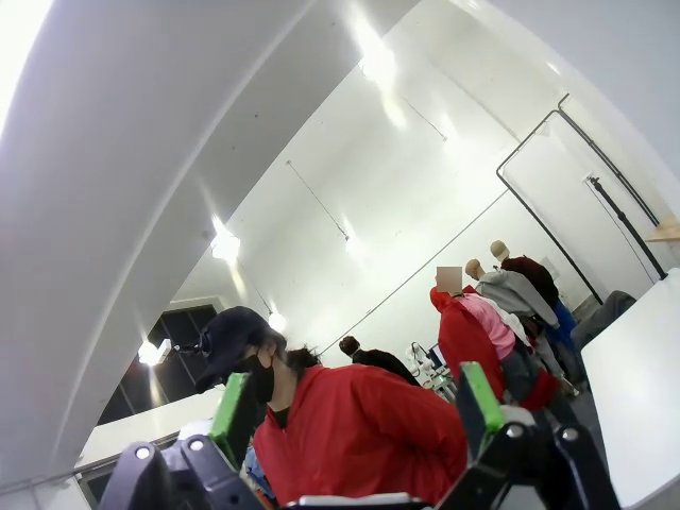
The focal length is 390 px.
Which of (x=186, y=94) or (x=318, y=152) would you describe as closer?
(x=186, y=94)

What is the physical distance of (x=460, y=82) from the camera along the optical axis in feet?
14.64

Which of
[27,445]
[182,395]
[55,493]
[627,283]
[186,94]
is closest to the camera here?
[186,94]

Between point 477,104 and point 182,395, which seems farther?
point 182,395

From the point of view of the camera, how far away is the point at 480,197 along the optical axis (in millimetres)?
4581

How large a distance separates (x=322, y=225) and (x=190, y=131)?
3381 millimetres

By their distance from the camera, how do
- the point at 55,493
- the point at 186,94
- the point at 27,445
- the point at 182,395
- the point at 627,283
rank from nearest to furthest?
the point at 186,94 < the point at 27,445 < the point at 55,493 < the point at 627,283 < the point at 182,395

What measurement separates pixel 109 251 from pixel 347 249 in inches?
137.70

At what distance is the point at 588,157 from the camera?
4.21 metres

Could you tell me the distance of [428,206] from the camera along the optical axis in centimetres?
476.8

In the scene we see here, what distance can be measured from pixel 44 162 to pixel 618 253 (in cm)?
583.7

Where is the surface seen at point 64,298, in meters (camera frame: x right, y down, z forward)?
(-1.558, 0.179, 1.858)

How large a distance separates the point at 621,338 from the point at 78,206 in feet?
9.13

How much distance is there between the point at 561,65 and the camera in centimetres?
121.7

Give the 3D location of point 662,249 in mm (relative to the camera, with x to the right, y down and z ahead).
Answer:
(4583, -250, 3980)

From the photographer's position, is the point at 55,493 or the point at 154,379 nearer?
the point at 55,493

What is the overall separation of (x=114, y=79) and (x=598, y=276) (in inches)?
213.40

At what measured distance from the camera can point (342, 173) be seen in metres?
5.03

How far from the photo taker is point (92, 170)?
1550mm

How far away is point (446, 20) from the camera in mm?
4391

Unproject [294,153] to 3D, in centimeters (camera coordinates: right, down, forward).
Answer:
(-53.6, -157.0, 517.7)

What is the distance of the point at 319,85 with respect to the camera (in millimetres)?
2248

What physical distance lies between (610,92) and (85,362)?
330.4cm
